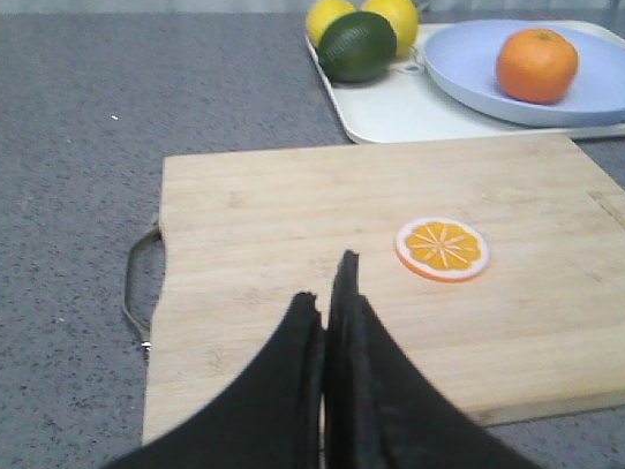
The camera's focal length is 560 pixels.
1. nearer the camera? the spot at pixel 264,114 or the spot at pixel 98,53
The spot at pixel 264,114
2. what is distance of the spot at pixel 409,338 to the camera
No need to be exact. Spell it out.
Twenty-nine centimetres
3. Tell me which of the spot at pixel 447,50 and the spot at pixel 149,210 is more distant from the lens.
The spot at pixel 447,50
4. What's the camera depth reading for the spot at pixel 177,39? No need to be exact. Spell it out.
Sixty-four centimetres
5. how far away is the spot at pixel 551,39 from the camera in this shot
No need to be exact. Spell it out.
Fifty-one centimetres
6. Find the distance between the spot at pixel 409,338 and the spot at pixel 264,114. No need to be exact. Spell it out.
Twenty-nine centimetres
